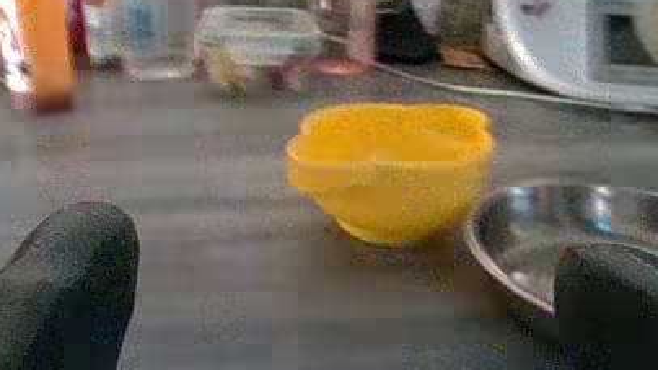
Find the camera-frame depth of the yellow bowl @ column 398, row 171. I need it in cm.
31.3 centimetres, roughly.
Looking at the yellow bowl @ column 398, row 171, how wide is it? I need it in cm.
I'd estimate 9.9 centimetres.
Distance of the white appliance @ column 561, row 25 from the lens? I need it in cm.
That's 60.8 centimetres.
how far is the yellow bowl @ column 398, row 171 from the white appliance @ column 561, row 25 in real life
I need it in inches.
Estimated: 15.2 inches.
